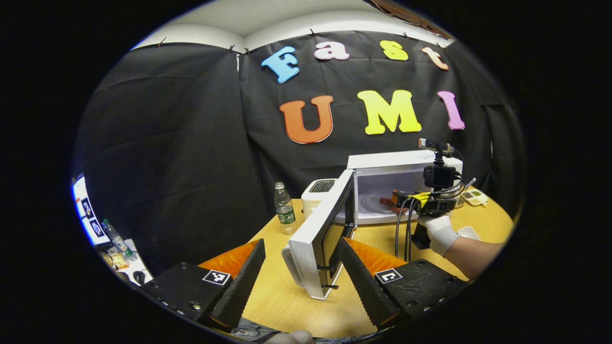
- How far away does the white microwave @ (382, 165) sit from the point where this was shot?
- 40.4 cm.
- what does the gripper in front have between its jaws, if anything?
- the edge of the open microwave door
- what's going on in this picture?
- a fisheye view over a wooden table shows a gripper at the open door of a white microwave, with a bottle nearby, someone's gloved hand and another device on the right, and a black curtain with colorful letters behind.
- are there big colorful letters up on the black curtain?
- yes, colorful letters on the black curtain spell out "fast umi".
